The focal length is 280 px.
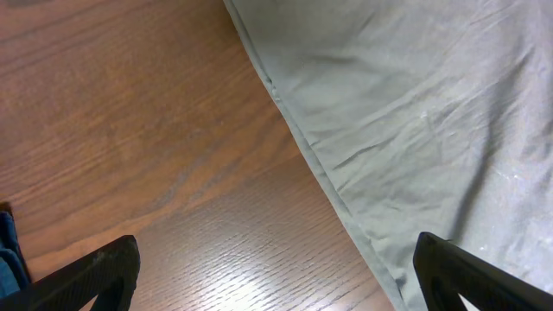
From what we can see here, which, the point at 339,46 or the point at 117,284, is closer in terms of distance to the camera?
the point at 117,284

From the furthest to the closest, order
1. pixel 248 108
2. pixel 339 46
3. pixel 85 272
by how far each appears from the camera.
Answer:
pixel 248 108
pixel 339 46
pixel 85 272

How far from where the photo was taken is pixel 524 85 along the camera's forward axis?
0.884ft

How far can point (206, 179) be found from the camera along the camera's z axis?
0.272 meters

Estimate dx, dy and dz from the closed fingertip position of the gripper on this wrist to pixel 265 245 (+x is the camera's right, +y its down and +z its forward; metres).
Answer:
(-0.008, 0.054, 0.179)

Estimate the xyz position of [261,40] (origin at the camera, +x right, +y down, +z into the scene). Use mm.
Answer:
(-12, -107, 262)

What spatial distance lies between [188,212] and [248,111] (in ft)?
0.374

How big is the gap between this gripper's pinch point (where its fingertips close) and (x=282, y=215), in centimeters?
18.1

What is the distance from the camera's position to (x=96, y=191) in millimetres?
270

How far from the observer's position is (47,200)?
0.882 ft

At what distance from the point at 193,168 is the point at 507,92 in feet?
1.027

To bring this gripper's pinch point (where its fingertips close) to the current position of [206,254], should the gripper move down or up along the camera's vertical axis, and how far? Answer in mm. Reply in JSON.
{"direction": "down", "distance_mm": 63}

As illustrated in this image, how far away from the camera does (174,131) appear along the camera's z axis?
10.65 inches

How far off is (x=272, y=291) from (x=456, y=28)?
1.018 ft

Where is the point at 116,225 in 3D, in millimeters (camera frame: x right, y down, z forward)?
(-153, 69, 271)

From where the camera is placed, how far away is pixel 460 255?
0.252 feet

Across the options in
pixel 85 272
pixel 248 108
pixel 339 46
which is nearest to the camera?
pixel 85 272

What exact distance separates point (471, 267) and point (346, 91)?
0.679 feet

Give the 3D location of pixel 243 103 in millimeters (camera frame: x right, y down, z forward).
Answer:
(-30, -49, 271)

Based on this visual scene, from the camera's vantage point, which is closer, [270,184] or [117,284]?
[117,284]

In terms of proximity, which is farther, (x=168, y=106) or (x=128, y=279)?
(x=168, y=106)

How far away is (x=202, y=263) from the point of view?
10.73 inches

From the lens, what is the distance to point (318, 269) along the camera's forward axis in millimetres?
275

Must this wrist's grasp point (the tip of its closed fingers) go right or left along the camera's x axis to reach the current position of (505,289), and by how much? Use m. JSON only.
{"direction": "right", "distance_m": 0.051}

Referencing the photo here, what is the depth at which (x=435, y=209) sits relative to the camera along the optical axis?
27.3 cm

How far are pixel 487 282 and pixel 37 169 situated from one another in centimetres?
34.5

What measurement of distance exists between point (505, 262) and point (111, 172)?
39.6 centimetres
